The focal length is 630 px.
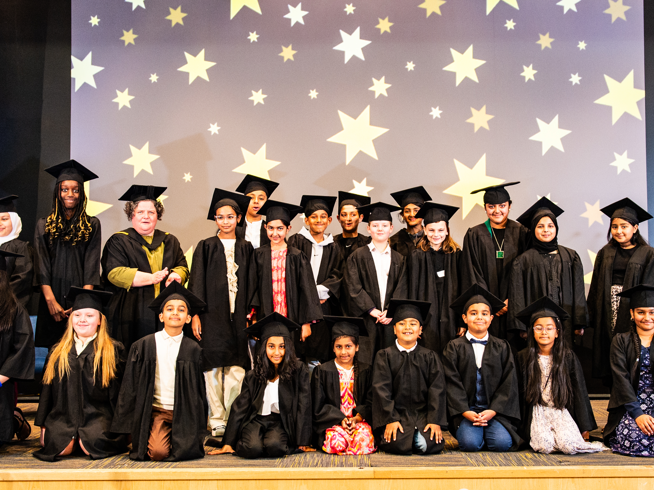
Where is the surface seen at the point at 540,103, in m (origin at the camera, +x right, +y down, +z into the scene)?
(2.15, -1.43, 6.24)

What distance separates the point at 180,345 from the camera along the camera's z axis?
401cm

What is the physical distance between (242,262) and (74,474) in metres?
1.87

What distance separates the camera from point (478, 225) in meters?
5.34

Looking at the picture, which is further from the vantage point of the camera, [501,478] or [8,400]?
[8,400]

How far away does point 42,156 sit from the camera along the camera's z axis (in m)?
6.33

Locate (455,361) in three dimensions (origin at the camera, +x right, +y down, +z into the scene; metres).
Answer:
(0.87, 0.79, 4.21)

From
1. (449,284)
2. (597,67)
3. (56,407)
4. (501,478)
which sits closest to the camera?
(501,478)

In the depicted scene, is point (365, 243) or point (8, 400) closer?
point (8, 400)

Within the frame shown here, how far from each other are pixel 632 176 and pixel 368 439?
3993mm

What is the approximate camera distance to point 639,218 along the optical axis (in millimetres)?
4953

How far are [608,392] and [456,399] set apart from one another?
2.95 meters

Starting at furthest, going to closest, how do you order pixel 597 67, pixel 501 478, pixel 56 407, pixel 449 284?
pixel 597 67
pixel 449 284
pixel 56 407
pixel 501 478

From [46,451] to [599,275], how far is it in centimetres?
407

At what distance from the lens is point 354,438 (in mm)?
3934

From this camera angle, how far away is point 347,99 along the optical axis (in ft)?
20.7

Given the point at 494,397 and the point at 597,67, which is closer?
the point at 494,397

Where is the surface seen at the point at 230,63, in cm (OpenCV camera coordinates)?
(-96, -182, 631)

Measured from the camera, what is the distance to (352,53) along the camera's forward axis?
6.33 meters

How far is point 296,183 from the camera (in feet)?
20.5

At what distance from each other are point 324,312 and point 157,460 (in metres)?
1.69

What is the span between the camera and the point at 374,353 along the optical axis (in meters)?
4.64

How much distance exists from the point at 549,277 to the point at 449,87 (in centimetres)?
247
